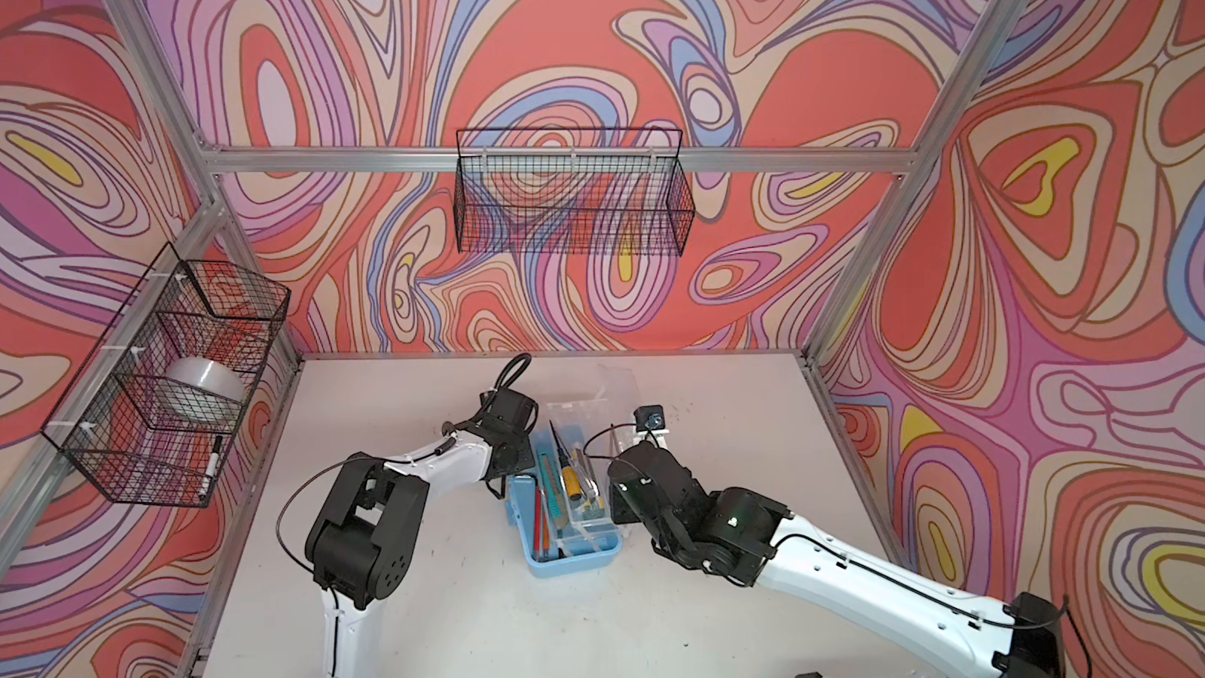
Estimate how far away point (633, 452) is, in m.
0.59
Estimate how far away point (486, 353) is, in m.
1.28
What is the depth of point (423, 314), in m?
1.20
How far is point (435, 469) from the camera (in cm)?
61.0
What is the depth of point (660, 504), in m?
0.56
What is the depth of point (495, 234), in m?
1.05
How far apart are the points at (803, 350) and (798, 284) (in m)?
0.19
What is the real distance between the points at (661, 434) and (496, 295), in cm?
62.4
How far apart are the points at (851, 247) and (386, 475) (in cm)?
102.0
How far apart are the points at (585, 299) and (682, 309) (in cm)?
21.6
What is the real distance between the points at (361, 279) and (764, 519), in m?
0.91
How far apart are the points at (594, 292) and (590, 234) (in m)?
0.14
